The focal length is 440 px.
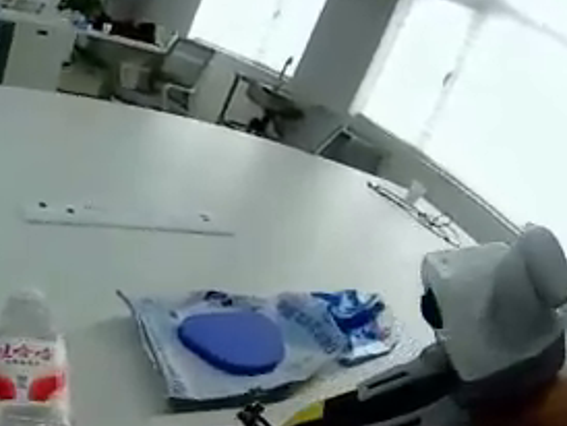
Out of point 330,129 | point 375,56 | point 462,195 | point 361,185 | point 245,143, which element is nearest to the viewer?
point 245,143

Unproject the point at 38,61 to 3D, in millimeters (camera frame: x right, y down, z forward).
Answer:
(-1620, -1163, 2614)

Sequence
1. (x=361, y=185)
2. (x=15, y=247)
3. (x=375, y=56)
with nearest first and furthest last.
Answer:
(x=15, y=247)
(x=361, y=185)
(x=375, y=56)

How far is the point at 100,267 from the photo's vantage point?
0.387 meters

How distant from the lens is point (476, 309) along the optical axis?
0.182 meters

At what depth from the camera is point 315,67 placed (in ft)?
10.796

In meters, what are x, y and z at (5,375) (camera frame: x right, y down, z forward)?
(-0.138, 0.080, 0.175)

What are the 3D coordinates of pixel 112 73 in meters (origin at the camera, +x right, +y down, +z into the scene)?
(-1.330, -1.213, 3.319)

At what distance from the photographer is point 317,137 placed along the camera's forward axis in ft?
5.605

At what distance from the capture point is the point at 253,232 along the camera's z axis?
0.639 meters

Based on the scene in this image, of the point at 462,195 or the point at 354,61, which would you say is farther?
the point at 354,61

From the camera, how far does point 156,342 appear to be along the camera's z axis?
309mm

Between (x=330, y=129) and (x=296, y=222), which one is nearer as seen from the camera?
(x=296, y=222)

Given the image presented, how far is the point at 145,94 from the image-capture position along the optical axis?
3124 millimetres

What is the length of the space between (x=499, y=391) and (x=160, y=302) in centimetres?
28.2

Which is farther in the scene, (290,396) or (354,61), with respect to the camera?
(354,61)

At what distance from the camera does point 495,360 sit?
0.571ft

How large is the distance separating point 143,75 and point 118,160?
2.937 metres

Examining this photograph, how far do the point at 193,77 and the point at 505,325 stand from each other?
3176mm

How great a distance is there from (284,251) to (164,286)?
253 millimetres

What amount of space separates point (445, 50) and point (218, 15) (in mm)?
2558

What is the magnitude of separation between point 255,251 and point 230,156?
439 mm

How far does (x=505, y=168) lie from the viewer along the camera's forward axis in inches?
91.56
